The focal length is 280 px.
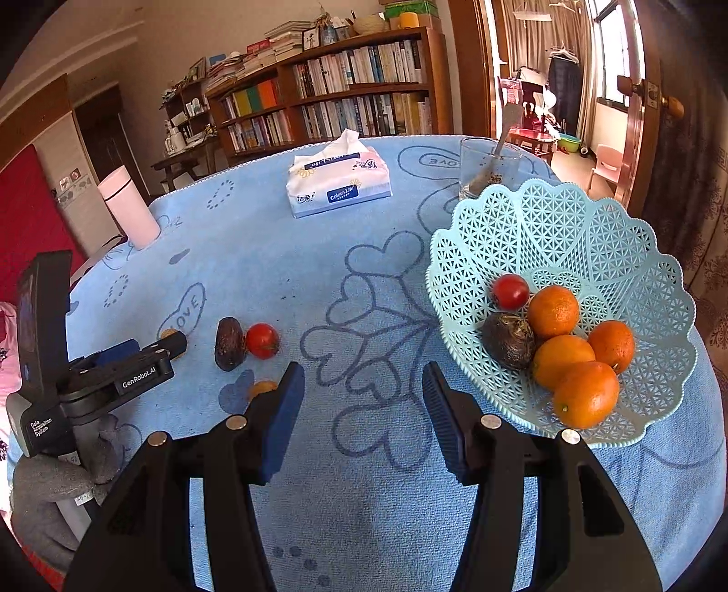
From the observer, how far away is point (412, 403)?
6.38 inches

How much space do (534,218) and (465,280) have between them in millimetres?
97

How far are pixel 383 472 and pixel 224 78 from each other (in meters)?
2.06

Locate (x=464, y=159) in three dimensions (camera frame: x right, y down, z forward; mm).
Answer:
(116, -153, 267)

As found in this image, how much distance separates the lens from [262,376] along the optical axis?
0.635ft

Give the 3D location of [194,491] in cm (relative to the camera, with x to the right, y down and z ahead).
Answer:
(-11.4, 13.3, 13.3)

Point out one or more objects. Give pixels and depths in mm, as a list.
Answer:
- light blue basket (569, 219): 193 mm
- avocado (508, 339): 151 mm
- tomato (511, 292): 178 mm
- spoon (489, 166): 249 mm

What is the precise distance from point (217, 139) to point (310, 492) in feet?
7.47

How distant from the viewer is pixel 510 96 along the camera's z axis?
1821 millimetres

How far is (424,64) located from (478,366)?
4.030 feet

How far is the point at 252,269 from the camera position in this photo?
0.917ft

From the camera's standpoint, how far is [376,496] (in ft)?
0.42

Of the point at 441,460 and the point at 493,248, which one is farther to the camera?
the point at 493,248

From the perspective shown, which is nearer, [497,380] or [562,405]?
[562,405]

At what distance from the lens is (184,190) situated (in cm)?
47.0

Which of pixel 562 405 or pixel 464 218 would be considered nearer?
pixel 562 405

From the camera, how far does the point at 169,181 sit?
2.33 m

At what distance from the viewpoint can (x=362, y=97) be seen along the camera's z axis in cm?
108.2
